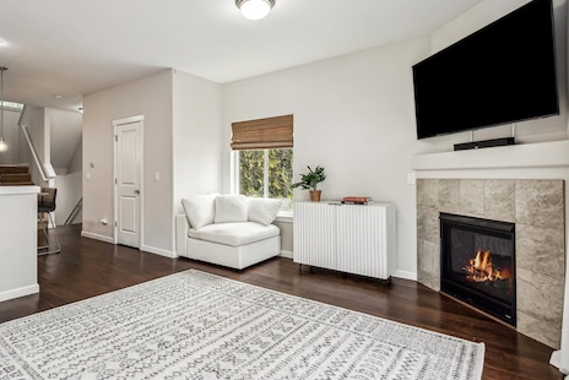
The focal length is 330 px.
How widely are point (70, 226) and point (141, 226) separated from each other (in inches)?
132

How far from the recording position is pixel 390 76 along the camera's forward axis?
13.0ft

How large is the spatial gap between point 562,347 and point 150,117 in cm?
487

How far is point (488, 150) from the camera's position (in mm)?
2948

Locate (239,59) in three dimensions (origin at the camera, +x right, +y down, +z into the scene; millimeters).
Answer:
(-599, -1713, 4221)

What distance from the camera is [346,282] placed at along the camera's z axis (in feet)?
12.5

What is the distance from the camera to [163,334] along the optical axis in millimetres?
2379

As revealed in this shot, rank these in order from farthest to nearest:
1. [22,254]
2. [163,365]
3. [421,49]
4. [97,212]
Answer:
1. [97,212]
2. [421,49]
3. [22,254]
4. [163,365]

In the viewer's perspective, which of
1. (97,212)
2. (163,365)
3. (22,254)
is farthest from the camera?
(97,212)

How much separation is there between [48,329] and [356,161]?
355 centimetres

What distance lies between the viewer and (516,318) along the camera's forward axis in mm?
2762

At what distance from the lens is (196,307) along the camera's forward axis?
114 inches

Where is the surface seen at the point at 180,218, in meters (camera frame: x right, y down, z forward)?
(-1.46, 0.40, 4.51)

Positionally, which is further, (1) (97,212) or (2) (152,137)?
(1) (97,212)

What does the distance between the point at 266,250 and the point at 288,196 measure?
89 cm

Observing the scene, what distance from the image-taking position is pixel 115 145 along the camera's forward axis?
17.2 ft

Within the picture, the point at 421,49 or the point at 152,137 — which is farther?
the point at 152,137

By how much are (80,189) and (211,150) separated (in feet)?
15.6

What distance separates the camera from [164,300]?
300cm

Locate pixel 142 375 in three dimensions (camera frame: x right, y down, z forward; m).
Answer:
(-0.82, 1.07, 1.88)

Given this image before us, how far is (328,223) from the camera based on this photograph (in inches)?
159

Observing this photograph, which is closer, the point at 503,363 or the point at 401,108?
the point at 503,363

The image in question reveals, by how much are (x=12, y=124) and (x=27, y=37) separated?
243 inches
